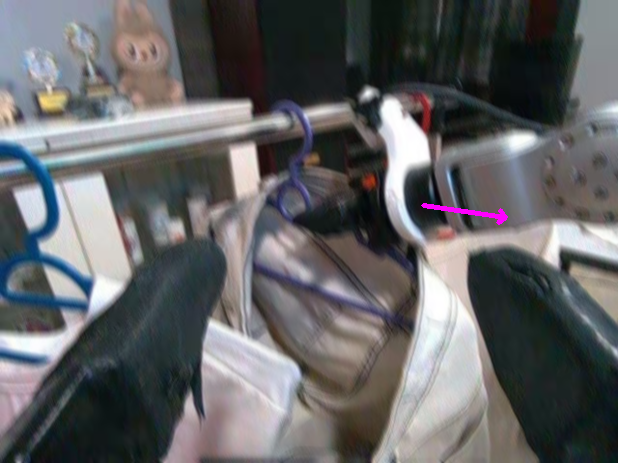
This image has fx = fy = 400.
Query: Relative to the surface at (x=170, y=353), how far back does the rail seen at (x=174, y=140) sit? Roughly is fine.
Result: approx. 196 mm
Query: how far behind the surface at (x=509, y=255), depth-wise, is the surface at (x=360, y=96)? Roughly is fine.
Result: approx. 188 mm
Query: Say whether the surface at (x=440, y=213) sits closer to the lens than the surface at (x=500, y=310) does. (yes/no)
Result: no
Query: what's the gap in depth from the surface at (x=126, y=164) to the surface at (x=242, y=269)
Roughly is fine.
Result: approx. 117 mm
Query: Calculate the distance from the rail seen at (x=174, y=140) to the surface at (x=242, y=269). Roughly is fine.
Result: approx. 145 mm
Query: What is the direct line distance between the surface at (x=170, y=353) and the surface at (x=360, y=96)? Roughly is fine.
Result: approx. 246 mm
